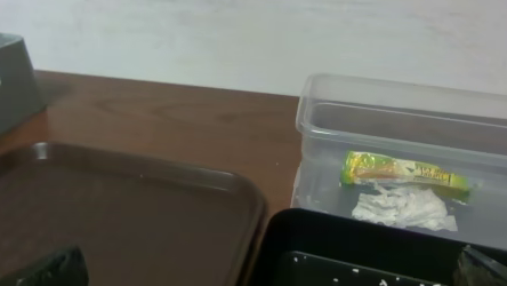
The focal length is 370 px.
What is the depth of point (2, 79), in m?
0.465
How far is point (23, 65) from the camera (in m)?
0.496
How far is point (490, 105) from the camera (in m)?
0.572
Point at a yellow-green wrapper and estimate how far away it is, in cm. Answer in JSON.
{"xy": [370, 167], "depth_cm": 36.5}
